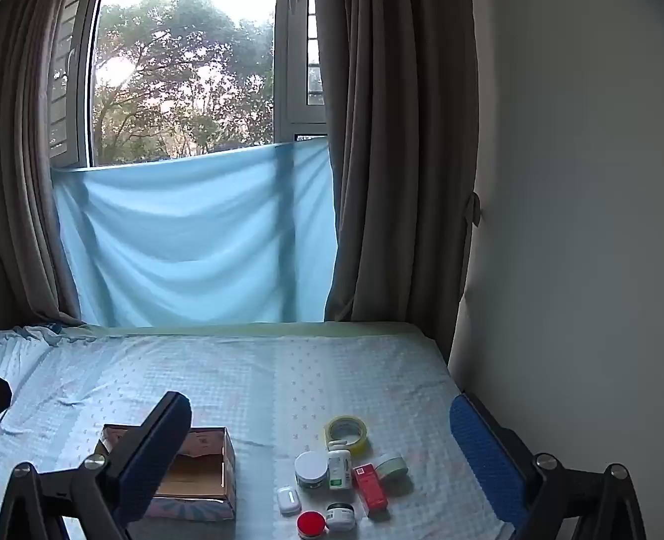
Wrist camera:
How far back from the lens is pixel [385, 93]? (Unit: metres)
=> 0.779 m
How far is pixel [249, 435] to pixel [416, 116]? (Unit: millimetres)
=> 995 mm
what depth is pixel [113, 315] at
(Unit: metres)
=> 1.194 m
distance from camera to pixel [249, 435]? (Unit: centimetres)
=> 61.7 cm
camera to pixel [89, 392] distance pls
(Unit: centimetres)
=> 65.8 cm
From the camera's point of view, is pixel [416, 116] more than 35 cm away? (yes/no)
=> yes
